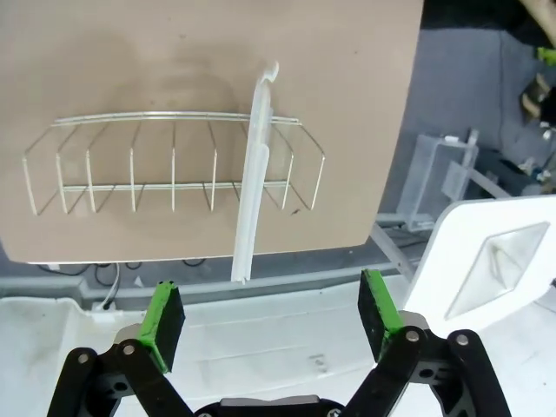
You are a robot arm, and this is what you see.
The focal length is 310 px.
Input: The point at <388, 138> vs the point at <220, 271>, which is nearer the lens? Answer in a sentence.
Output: The point at <388, 138> is nearer the lens.
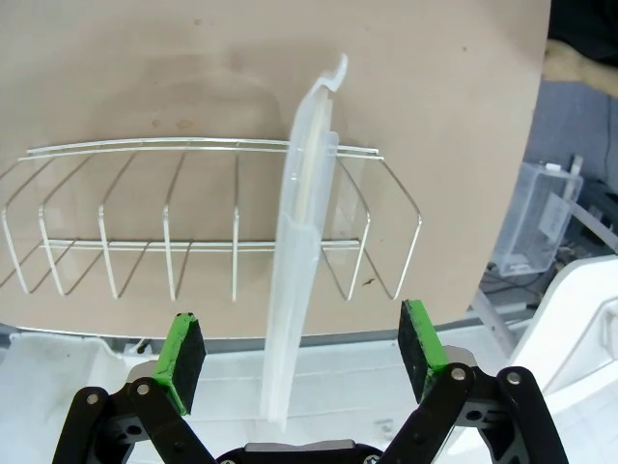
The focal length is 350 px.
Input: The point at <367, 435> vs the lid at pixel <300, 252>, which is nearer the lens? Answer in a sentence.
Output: The lid at pixel <300, 252> is nearer the lens.
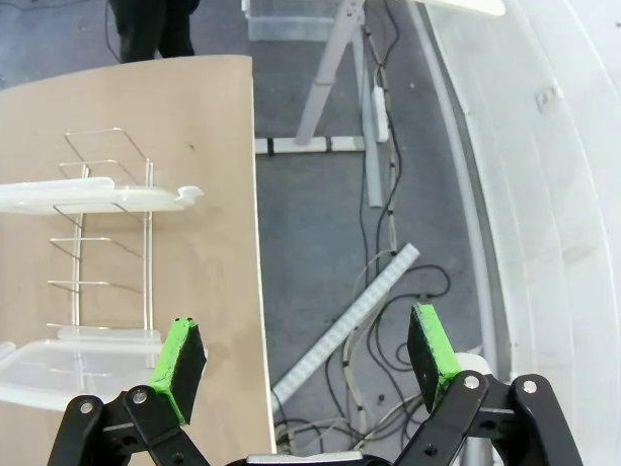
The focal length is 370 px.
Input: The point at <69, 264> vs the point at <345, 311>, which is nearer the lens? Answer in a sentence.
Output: The point at <69, 264> is nearer the lens.
